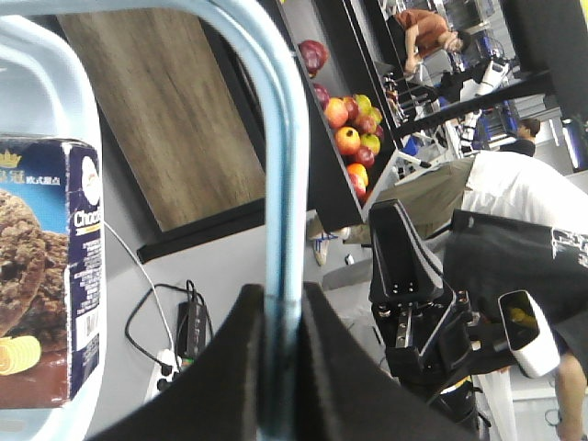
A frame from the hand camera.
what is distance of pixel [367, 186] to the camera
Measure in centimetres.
123.2

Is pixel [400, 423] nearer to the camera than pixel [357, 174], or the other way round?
pixel [400, 423]

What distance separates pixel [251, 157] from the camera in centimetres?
117.6

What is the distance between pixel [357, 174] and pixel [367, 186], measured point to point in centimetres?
7.6

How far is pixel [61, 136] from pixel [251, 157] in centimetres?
96.2

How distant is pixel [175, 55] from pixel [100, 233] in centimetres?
100.4

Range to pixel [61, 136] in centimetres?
21.7

